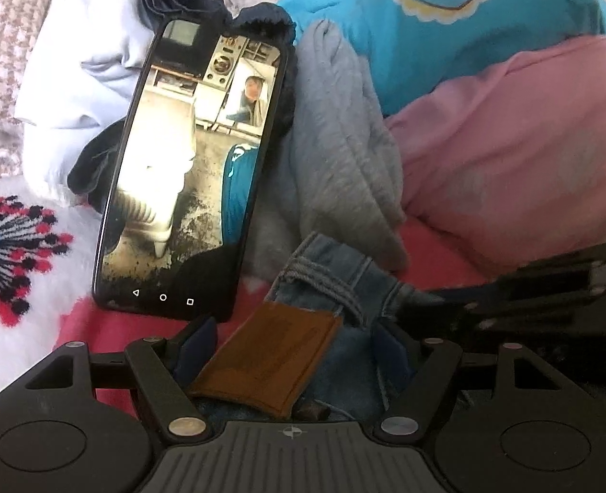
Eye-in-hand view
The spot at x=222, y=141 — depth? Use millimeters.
171 millimeters.
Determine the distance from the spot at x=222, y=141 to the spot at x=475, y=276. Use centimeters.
24.1 centimeters.
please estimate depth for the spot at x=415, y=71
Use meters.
0.274 meters.
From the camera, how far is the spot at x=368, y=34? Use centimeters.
29.4 centimeters.
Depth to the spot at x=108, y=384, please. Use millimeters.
82 millimeters.
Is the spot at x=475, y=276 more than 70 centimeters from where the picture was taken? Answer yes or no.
No.
